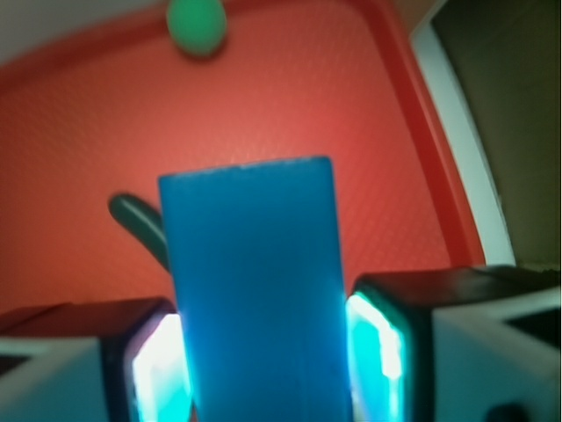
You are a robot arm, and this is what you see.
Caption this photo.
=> A blue block between gripper jaws above a red tray holding small green objects.
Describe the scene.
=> A gripper's two jaws are on either side of a blue rectangular block, above a red tray. A round green object and a dark green elongated object lie on the tray. Bright cyan light shows on the jaws, and the image is somewhat blurry.
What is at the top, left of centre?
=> A small, round green object
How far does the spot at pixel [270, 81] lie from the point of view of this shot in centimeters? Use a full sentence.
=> The depth of the spot at pixel [270, 81] is 21.8cm.
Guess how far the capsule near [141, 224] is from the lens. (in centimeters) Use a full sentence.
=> The distance between the lens and the capsule near [141, 224] is 18.3cm.
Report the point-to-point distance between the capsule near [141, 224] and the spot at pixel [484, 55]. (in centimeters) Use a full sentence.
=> Measured point to point, the capsule near [141, 224] and the spot at pixel [484, 55] are 27.3cm apart.
